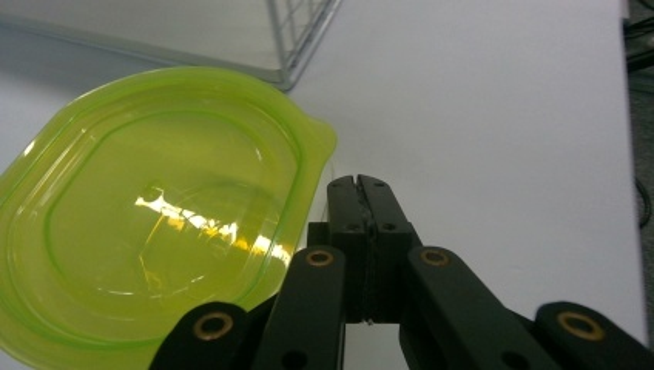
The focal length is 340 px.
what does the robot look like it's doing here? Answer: The gripper is closed beside a plastic item and doesn't seem to be holding anything, so it may be about to handle it, but the exact task isn't clear.
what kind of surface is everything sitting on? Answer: A plain white tabletop.
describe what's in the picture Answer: A closed black gripper is next to a translucent yellow-green plastic container or lid on a white table, with part of a wire rack or basket at the top and some dark cables off the right edge.
Which of these two is further from the camera: pixel <637, 295>, pixel <597, 125>? Answer in JSON. Answer: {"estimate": "pixel <597, 125>"}
